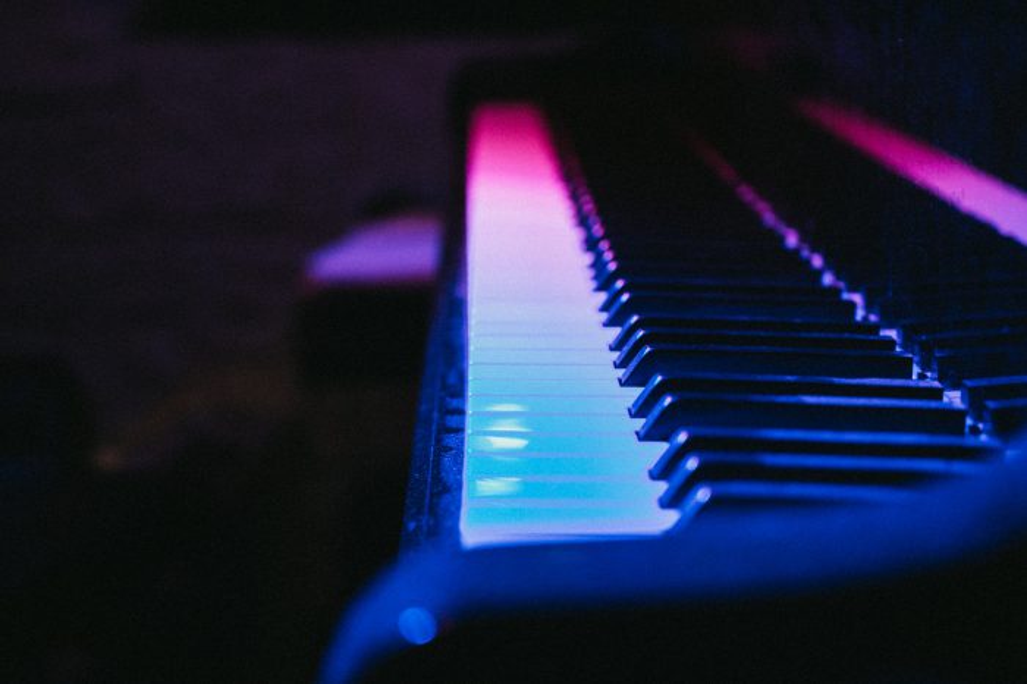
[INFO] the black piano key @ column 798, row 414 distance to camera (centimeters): 47.1
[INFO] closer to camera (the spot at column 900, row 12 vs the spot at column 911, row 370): spot at column 911, row 370
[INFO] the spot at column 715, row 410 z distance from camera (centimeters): 47.0
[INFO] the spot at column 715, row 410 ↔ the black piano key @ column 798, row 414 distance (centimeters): 2.5
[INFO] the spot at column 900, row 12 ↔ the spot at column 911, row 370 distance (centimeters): 21.7
